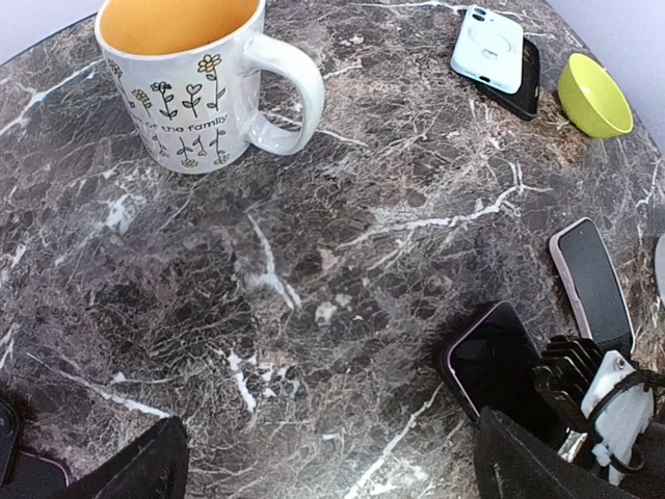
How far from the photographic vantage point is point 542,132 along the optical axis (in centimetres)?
32.0

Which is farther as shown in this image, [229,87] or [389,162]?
[389,162]

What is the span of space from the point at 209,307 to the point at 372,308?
10.7cm

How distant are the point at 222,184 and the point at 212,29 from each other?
10.7 centimetres

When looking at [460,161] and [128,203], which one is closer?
[128,203]

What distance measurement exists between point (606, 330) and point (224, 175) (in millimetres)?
360

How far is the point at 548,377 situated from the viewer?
0.466 feet

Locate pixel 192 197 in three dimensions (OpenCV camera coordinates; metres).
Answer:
(-0.091, -0.037, 0.235)

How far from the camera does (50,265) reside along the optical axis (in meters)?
0.20

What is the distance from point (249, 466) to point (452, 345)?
0.15 meters

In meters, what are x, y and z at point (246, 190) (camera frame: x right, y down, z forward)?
(-0.054, -0.042, 0.243)

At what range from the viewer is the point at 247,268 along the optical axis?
0.752 feet

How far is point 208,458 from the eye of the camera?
0.629 feet

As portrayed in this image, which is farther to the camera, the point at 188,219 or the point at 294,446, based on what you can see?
the point at 188,219

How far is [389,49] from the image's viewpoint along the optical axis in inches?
12.08

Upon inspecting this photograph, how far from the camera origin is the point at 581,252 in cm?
27.2

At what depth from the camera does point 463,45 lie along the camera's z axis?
1.024 ft

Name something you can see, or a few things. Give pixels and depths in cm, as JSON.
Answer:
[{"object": "bare marble table", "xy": [313, 261], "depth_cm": 23.8}, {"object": "light blue case", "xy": [488, 44], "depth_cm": 31.7}, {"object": "mug", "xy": [192, 73], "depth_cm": 14.0}]
